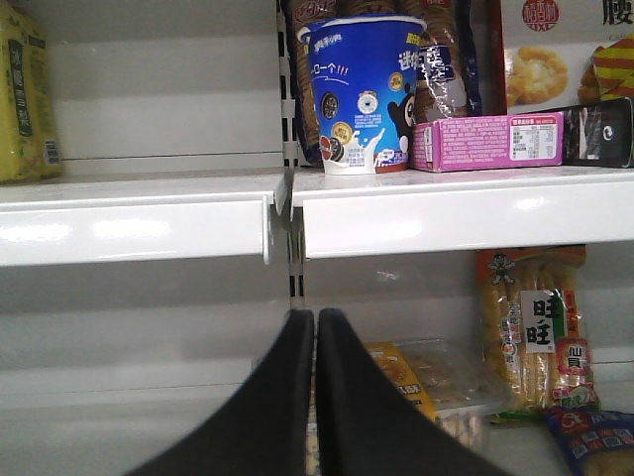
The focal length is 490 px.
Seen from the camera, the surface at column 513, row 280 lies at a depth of 23 inches.
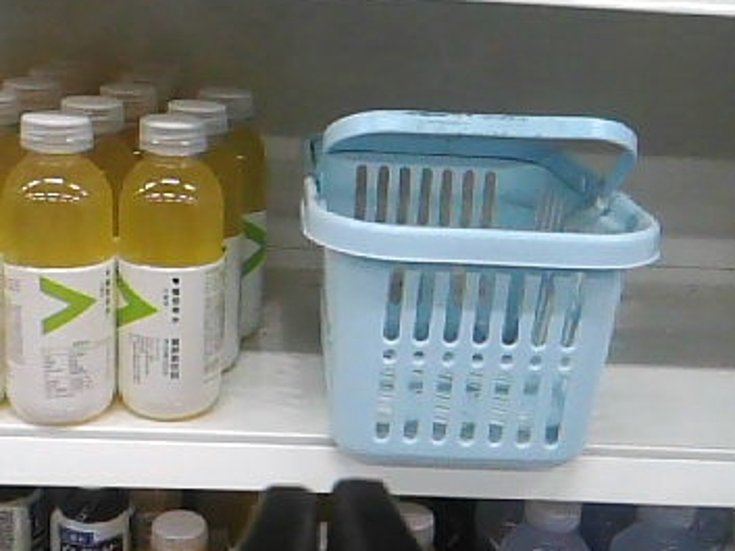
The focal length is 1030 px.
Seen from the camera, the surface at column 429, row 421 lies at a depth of 23 inches.
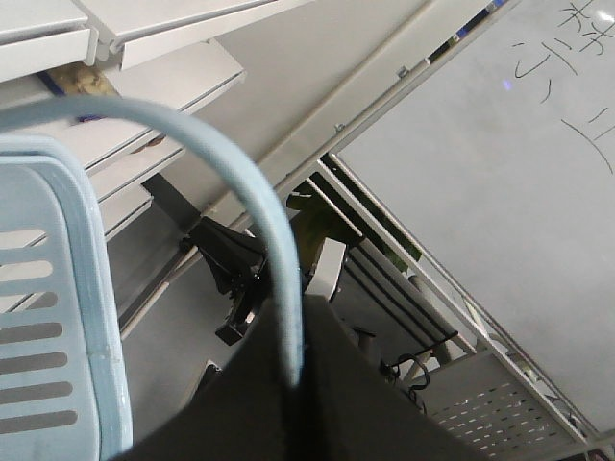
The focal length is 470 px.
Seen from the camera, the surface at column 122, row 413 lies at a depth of 10 inches.
